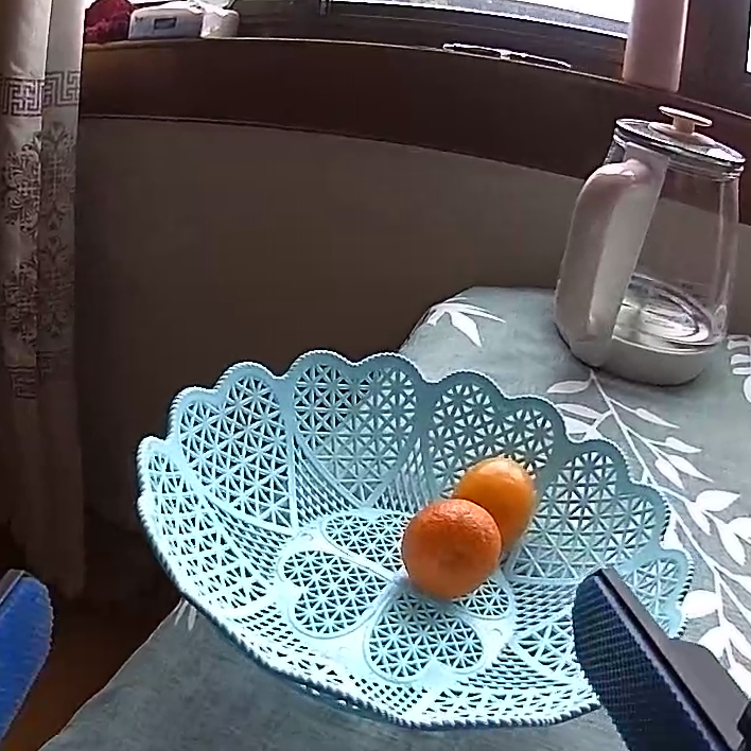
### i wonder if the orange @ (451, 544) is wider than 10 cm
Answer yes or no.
No

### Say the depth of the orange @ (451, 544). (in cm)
The range from the camera to the orange @ (451, 544) is 24.6 cm.

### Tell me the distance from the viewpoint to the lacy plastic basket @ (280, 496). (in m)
The camera sees the lacy plastic basket @ (280, 496) at a depth of 0.300 m.

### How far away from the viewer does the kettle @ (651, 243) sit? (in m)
From the lens, the kettle @ (651, 243) is about 0.446 m away.

